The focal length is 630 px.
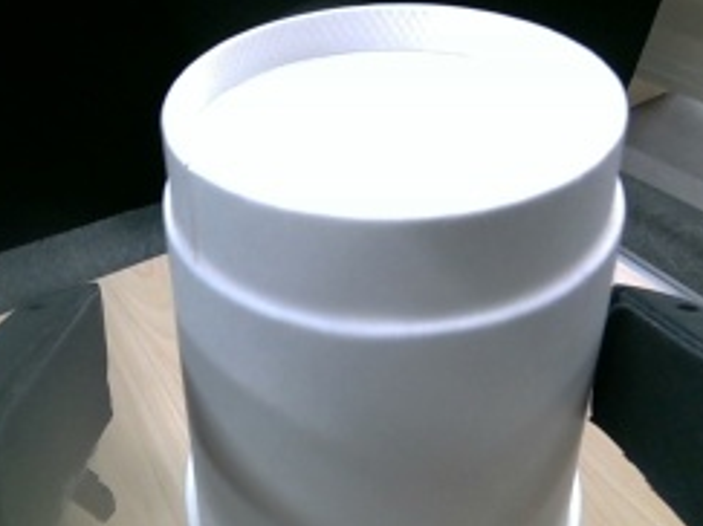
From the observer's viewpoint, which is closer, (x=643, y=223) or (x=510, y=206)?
(x=510, y=206)

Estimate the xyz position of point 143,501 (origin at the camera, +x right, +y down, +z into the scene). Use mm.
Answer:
(-131, 151, 383)

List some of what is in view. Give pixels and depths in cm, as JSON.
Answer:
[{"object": "top cup", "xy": [392, 307], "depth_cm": 7.2}]

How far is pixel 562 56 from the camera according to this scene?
10.1 cm

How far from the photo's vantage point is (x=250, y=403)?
8.4cm

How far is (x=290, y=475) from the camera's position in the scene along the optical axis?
3.46 inches

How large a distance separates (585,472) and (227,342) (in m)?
0.38

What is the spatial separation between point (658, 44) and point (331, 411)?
180.1 cm

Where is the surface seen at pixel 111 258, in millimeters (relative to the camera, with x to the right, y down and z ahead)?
(-613, -11, 1556)

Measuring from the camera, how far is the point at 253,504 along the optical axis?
82 millimetres

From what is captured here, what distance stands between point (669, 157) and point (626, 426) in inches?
78.48

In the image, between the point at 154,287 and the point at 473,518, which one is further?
the point at 154,287

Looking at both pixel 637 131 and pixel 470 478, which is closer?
pixel 470 478

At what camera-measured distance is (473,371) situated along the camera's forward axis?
0.258 ft

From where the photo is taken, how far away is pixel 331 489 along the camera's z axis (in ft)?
0.29

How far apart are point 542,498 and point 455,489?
1.3 centimetres

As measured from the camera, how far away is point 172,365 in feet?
1.53

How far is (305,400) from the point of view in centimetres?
8.0
